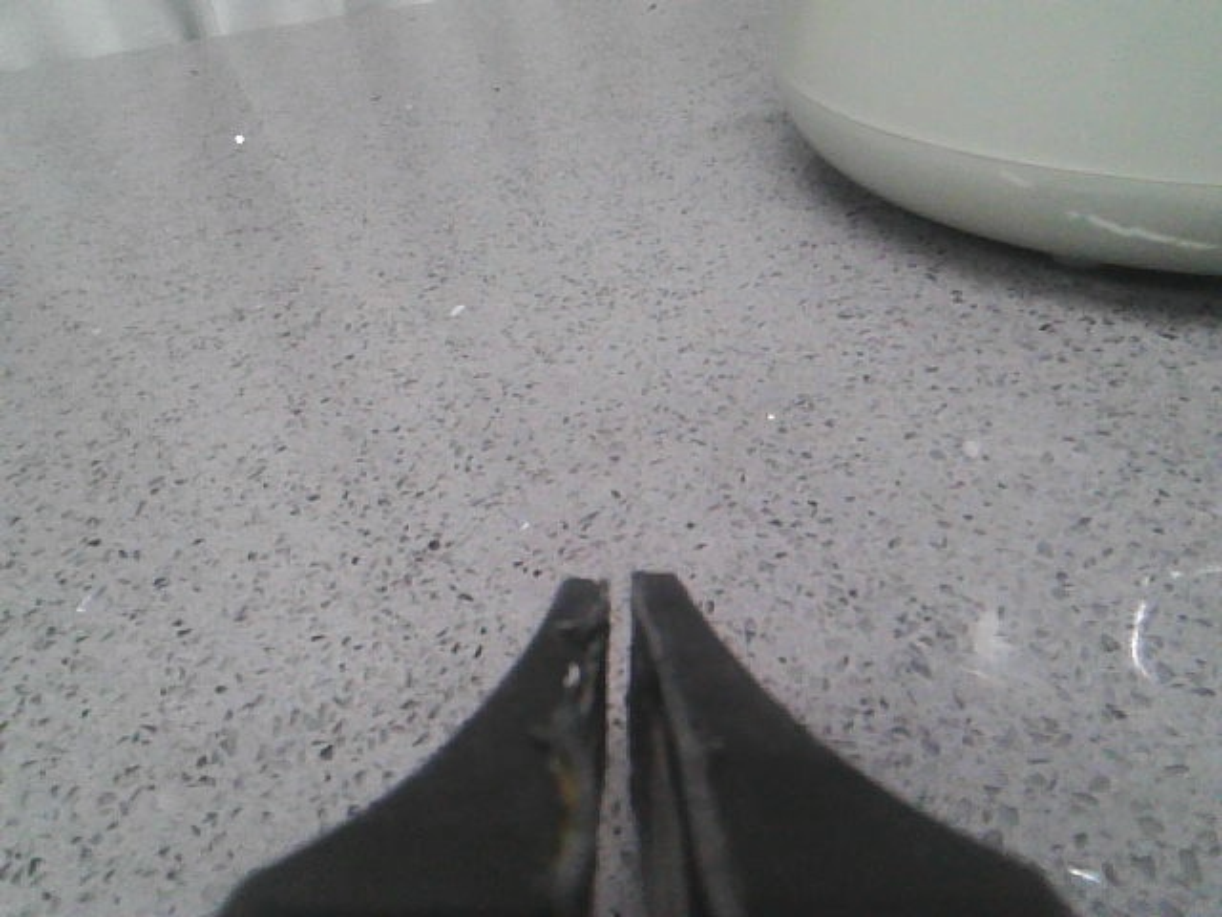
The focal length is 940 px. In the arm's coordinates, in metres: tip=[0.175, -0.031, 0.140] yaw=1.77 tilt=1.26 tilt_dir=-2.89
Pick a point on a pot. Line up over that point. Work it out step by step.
Pot: at (1012, 136)
Spot straight below the gripper: (633, 842)
Gap right in the image ~ 0.091 m
Gap up in the image ~ 0.139 m
Image right, in the arm's axes = (cos(yaw), sin(yaw)) = (cos(1.77), sin(1.77)) = (-0.198, 0.980)
Image up, in the arm's axes = (-sin(yaw), cos(yaw)) = (-0.980, -0.198)
Move = gap right * image right + gap up * image up = 0.091 * (-0.198, 0.980) + 0.139 * (-0.980, -0.198) = (-0.154, 0.062) m
Goal = tip + move = (0.175, -0.031) + (-0.154, 0.062) = (0.021, 0.031) m
Distance to move = sqrt((-0.154)**2 + 0.062**2) = 0.166 m
Lined up before moving (within 0.02 m)? 0.166 >= 0.02, so no
